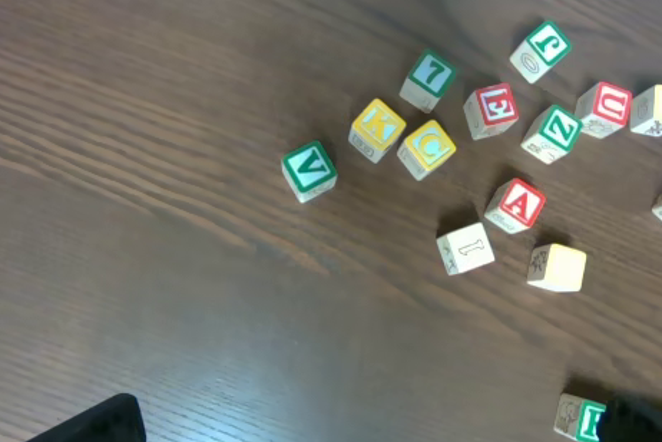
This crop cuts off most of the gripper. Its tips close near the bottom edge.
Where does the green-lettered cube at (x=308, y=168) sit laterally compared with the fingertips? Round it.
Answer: left 4cm
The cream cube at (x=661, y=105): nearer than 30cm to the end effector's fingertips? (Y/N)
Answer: N
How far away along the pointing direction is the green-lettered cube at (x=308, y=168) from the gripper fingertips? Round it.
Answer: 25cm
